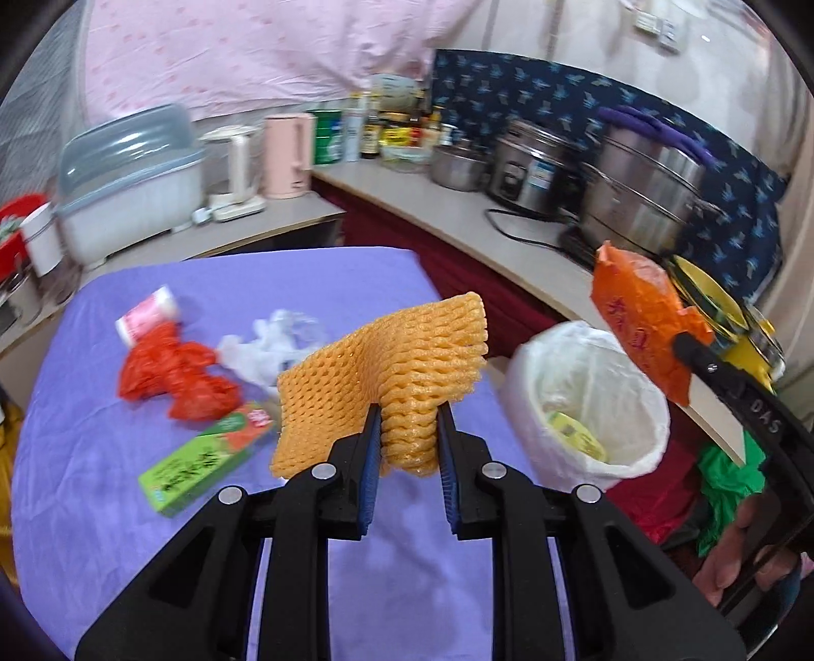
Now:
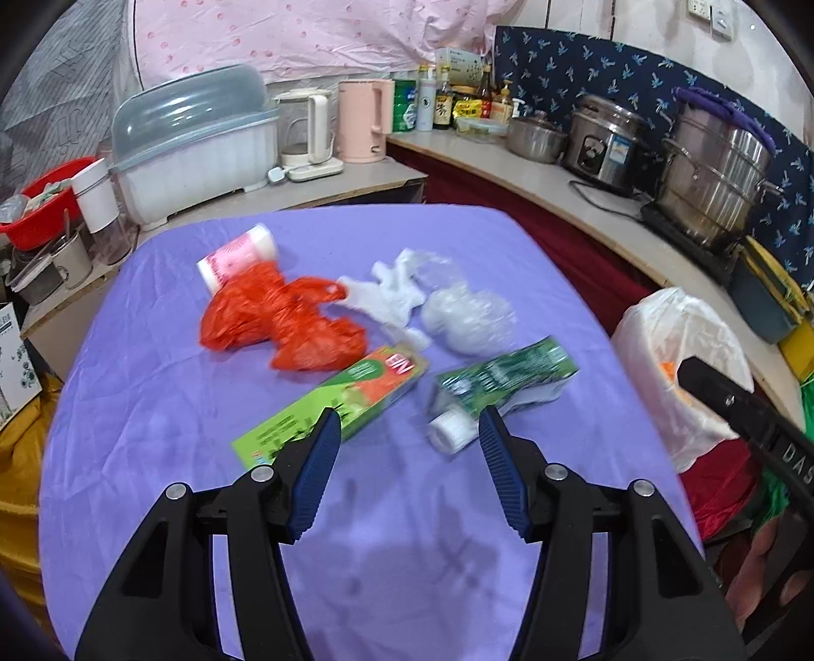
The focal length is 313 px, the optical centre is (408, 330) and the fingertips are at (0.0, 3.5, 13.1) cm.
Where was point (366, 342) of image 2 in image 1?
[237, 397]
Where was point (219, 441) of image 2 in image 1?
[134, 475]
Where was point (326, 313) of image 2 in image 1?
[209, 371]
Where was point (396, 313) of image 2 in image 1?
[264, 372]
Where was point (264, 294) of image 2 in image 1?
[160, 356]
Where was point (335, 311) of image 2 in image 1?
[217, 369]
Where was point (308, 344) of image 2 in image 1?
[192, 400]
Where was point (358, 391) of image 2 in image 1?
[225, 440]
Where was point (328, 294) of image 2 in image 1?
[204, 359]
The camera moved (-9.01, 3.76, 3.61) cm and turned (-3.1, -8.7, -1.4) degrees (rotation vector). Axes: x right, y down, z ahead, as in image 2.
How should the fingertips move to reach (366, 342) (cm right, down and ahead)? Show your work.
In image 1: (237, 397)
Lens distortion: too large to triangulate
Depth by eye ≈ 26.0 cm
Right of the camera = (x − centre x) × depth ÷ focal length = (366 − 408) × 26.0 ÷ 313 = -3.5 cm
Down from the camera = (y − centre y) × depth ÷ focal length = (342 − 330) × 26.0 ÷ 313 = 1.0 cm
Offset = (right, down, depth) − fingertips = (-3.5, 1.0, 26.0) − (0.0, 3.5, 13.1) = (-3.5, -2.5, 12.9) cm
Would the fingertips close on that exact spot? no
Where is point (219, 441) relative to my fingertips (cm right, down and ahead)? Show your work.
In image 1: (134, 475)
Lens distortion: too large to triangulate
Depth by eye ≈ 20.1 cm
Right of the camera ≈ -14.7 cm
Down from the camera ≈ 8.7 cm
Offset = (right, down, depth) − fingertips = (-14.7, 8.7, 20.1) − (0.0, 3.5, 13.1) = (-14.7, 5.2, 7.0) cm
Would the fingertips close on that exact spot? no
